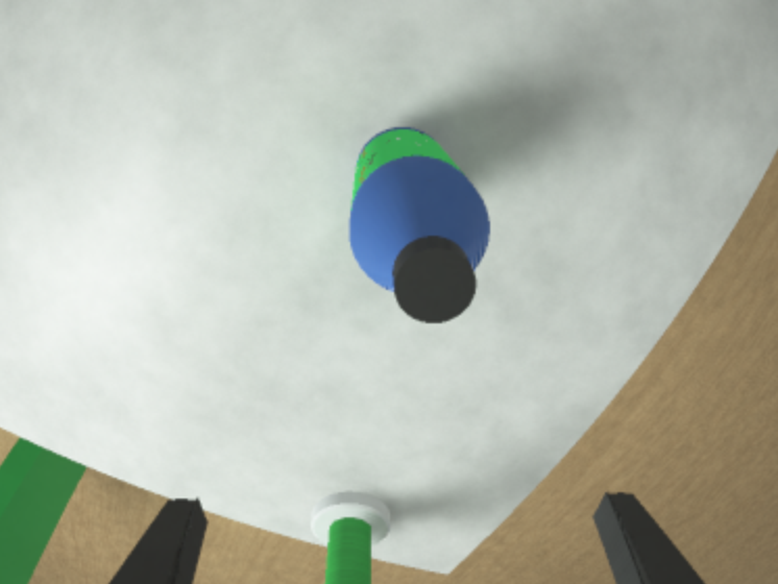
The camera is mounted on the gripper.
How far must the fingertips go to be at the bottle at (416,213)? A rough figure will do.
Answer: 126 millimeters
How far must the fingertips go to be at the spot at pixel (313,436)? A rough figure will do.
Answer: 379 millimeters
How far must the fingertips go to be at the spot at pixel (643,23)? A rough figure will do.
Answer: 372 millimeters
